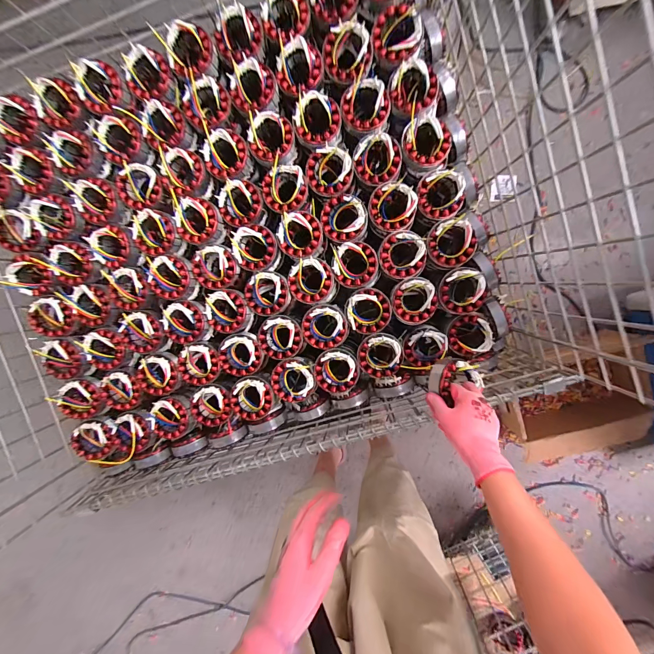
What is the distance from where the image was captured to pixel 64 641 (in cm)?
125.2

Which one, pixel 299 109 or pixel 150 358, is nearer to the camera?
pixel 299 109

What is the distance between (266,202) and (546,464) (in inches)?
45.32

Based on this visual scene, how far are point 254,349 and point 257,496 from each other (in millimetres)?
746

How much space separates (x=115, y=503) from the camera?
0.60 m

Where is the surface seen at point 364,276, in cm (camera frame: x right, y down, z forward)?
(7.0, -9.5, 59.3)

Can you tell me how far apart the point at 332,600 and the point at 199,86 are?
920 mm

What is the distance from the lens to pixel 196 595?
114.6 cm

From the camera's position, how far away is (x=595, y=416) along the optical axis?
0.93 meters

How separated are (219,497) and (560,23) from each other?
171.1 cm

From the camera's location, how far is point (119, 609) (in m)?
1.19

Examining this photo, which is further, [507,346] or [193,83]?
[507,346]

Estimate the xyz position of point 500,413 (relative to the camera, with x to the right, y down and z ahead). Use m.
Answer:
(0.556, 0.277, 1.021)

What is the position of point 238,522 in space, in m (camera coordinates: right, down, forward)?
(-0.312, 0.690, 1.120)

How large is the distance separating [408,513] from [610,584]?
100.2 cm

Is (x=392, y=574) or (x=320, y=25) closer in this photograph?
(x=392, y=574)

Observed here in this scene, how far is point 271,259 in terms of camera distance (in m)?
0.61

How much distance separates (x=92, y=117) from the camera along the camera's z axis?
1.931 feet

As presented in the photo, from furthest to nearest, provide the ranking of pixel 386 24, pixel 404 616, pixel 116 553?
pixel 116 553, pixel 386 24, pixel 404 616

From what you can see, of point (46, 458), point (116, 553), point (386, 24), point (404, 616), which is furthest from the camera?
point (116, 553)

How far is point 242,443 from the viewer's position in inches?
26.53

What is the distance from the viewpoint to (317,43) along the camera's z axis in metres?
0.59

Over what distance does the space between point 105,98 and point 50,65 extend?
9.2 centimetres
